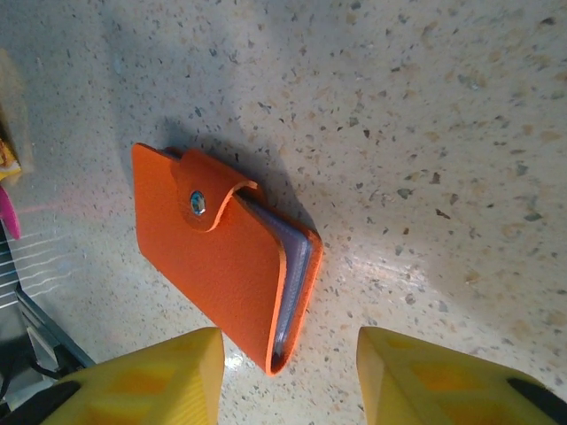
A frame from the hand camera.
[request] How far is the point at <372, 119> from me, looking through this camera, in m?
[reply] Estimated at 0.102 metres.
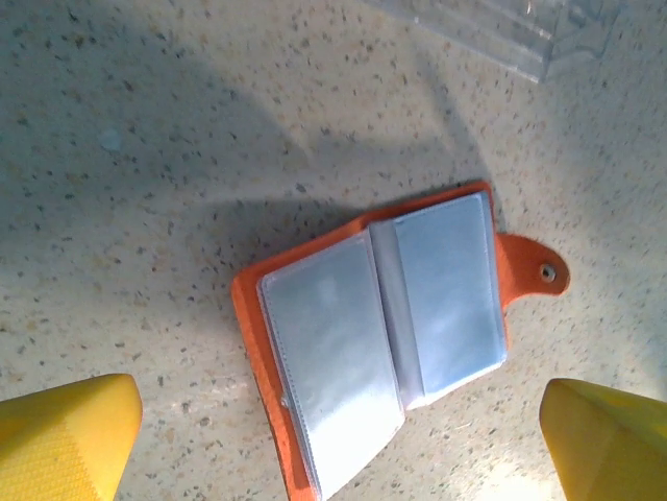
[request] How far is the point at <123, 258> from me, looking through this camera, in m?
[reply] Estimated at 0.151 metres.
